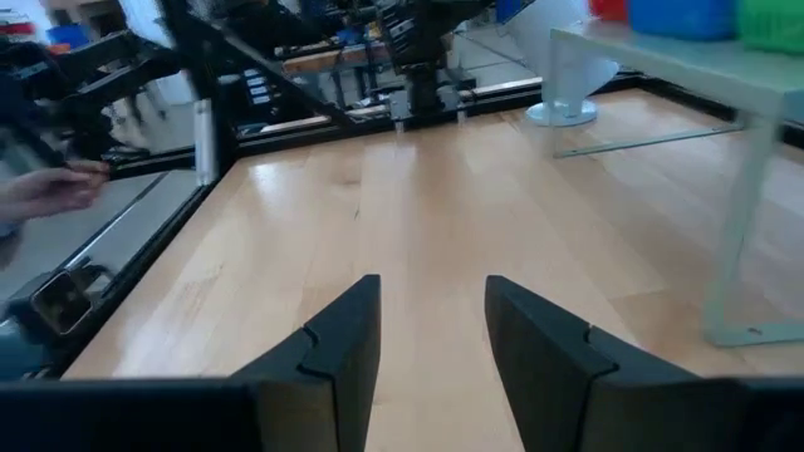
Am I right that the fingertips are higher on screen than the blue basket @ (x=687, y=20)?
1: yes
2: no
2

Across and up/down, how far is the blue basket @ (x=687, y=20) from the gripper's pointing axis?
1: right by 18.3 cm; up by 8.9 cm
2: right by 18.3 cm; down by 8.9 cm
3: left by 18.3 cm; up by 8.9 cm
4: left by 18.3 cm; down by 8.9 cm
1

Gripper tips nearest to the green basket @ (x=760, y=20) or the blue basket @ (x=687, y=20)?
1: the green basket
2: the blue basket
1

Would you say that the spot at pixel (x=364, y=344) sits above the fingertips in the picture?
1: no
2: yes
1

